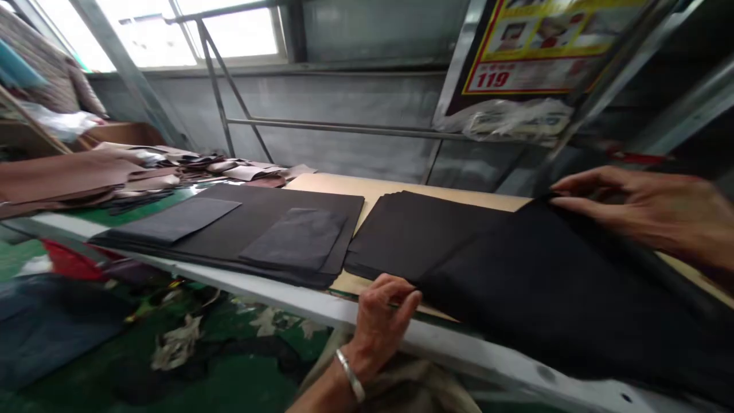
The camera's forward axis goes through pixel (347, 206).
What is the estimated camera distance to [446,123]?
842 mm

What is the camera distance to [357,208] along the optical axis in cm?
59.2

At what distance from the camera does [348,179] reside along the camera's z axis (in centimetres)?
82.0

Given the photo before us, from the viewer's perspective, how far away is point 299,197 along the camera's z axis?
2.138ft

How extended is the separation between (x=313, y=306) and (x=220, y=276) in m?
0.205

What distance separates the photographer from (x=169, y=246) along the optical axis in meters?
0.416

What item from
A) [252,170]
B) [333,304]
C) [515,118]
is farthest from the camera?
[252,170]

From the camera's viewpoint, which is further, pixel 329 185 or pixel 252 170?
pixel 252 170

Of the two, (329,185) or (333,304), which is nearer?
(333,304)

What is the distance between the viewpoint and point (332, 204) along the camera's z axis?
60.3 cm

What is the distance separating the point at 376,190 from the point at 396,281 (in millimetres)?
510

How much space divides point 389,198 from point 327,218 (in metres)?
0.254

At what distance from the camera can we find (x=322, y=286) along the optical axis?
1.141ft

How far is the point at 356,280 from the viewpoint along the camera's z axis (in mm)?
368

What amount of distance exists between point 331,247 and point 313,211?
0.192 m

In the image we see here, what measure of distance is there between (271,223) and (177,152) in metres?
1.018

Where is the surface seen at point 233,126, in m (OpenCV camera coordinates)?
(-1.198, -1.122, 1.933)

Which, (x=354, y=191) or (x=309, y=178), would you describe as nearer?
(x=354, y=191)

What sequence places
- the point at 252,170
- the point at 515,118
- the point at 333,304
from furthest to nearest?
1. the point at 252,170
2. the point at 515,118
3. the point at 333,304

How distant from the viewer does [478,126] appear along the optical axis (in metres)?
0.678

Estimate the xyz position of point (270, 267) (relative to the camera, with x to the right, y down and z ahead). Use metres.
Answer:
(-0.154, 0.163, 0.370)

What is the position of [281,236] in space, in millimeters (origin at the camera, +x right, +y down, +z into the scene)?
(-160, 95, 445)

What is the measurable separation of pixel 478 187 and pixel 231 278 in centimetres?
176.8
